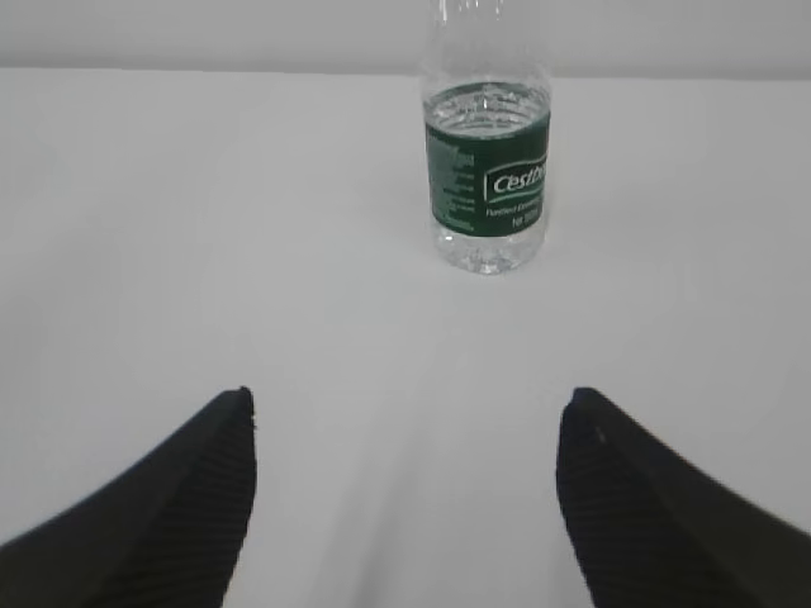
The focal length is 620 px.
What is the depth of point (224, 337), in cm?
31.6
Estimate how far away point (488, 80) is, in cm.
27.6
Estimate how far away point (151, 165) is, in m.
0.459
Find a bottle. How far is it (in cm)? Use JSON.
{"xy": [483, 70], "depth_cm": 27.4}
